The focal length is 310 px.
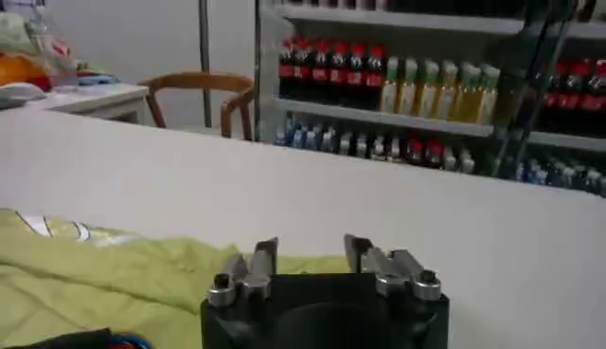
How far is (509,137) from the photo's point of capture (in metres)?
1.094

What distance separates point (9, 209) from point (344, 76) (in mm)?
1107

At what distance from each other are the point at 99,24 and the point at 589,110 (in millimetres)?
2729

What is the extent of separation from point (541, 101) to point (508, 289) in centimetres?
99.5

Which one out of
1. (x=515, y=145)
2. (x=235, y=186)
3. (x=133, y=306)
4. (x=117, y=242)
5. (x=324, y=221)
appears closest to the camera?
(x=133, y=306)

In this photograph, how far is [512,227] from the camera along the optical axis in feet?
1.346

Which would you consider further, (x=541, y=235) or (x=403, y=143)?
(x=403, y=143)

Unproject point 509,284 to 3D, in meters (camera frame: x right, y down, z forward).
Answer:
(0.204, 0.104, 0.312)

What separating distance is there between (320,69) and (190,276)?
1124 millimetres

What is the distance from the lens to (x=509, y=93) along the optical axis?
108.8cm

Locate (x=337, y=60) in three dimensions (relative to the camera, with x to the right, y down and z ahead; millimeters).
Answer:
(122, -477, 1243)

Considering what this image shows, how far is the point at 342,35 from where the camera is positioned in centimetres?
150.1

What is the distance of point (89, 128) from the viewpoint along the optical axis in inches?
25.75

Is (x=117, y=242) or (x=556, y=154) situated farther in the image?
(x=556, y=154)

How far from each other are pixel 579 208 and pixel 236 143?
0.587 m

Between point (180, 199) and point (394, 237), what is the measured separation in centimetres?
28.0

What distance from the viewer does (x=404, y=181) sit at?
0.517m

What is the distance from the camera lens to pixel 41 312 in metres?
0.242

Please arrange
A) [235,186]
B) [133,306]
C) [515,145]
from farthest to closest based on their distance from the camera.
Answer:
[515,145] → [235,186] → [133,306]

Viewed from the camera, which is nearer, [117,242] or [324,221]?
[117,242]

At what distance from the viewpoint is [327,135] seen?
1363mm

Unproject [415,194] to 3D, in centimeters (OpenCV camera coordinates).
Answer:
(16.5, 2.2, 47.7)

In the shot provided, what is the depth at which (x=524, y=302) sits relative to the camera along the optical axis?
0.956ft
